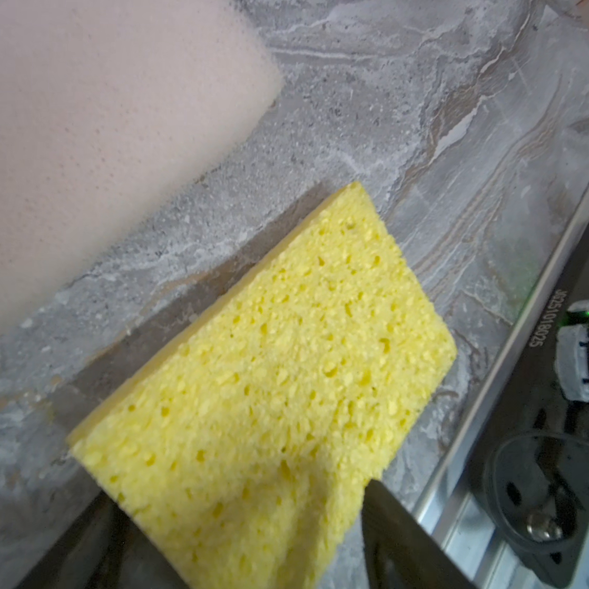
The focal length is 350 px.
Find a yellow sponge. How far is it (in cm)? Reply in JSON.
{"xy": [242, 440], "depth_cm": 9.6}
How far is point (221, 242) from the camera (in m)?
0.121
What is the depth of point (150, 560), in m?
0.099
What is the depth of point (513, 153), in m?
0.201
